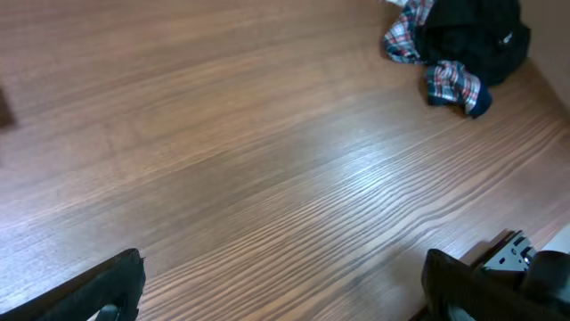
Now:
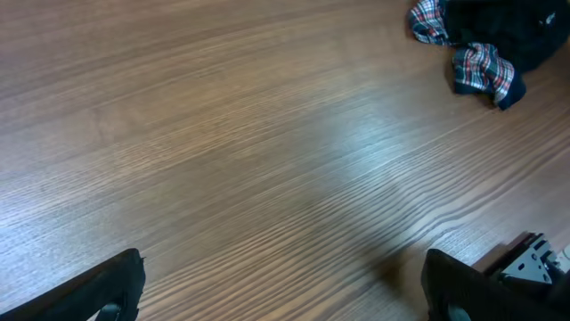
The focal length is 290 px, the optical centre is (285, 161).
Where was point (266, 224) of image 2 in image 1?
[259, 223]
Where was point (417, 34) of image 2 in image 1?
[391, 55]
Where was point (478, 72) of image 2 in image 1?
[448, 86]
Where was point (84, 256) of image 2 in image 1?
[93, 253]
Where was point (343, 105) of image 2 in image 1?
[326, 117]
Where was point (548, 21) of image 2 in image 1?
[506, 41]
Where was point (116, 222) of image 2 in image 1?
[122, 222]
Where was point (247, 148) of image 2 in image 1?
[240, 156]
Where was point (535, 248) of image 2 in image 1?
[515, 244]
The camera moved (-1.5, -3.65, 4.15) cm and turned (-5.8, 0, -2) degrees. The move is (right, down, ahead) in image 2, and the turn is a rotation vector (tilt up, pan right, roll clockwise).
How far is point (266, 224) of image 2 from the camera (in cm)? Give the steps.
Same point in image 1: (259, 223)
Lens distortion: small
Without the rotation = (259, 223) rotated by (5.8, 0, 2) degrees = (258, 192)
Parallax in y = 192 - 224 = -32 px
Pixels from centre = 192 - 161 = 31 px
Depth = (focal length · move down - pixels from centre · move ahead) / parallax = (290 · (-3.65) - 31 · 4.15) / (-32) = (-1058.5 - 128.65) / (-32) = -1187.15 / (-32) = 37.1 cm
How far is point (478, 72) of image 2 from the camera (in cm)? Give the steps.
Same point in image 1: (448, 86)
Lens distortion: small
Without the rotation = (448, 86) rotated by (5.8, 0, 2) degrees = (456, 60)
Parallax in x = 456 - 478 = -22 px
Pixels from centre = 456 - 285 = 171 px
Depth = (focal length · move right - pixels from centre · move ahead) / parallax = (290 · (-1.5) - 171 · 4.15) / (-22) = (-435 - 709.65) / (-22) = -1144.65 / (-22) = 52.0 cm
